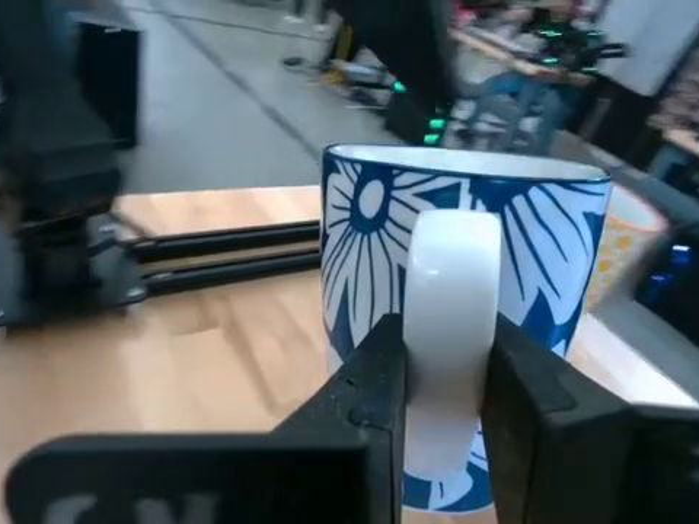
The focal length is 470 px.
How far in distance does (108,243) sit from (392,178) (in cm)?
42.2

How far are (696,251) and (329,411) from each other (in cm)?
281.2

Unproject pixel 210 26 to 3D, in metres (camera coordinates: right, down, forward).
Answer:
(-1.262, -2.147, 4.334)

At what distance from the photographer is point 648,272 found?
96.12 inches

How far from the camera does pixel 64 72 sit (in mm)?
364

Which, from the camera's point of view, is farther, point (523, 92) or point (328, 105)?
point (328, 105)

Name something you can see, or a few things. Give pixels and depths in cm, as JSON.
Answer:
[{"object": "patterned mug", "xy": [552, 248], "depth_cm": 10.8}]

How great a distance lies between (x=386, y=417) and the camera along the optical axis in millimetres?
61

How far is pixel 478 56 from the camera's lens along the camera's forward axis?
11.653 ft

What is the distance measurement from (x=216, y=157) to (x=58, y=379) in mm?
2202

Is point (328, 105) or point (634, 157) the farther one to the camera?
point (634, 157)

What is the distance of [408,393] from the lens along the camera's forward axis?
0.298 feet

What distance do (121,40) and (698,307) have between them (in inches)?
115.27

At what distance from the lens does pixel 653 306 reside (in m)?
2.442

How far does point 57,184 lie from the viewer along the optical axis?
0.358 meters

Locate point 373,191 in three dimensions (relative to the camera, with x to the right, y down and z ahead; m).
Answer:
(0.006, -0.017, 0.111)

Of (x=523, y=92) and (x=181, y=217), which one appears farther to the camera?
(x=523, y=92)

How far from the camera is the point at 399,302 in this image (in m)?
0.113
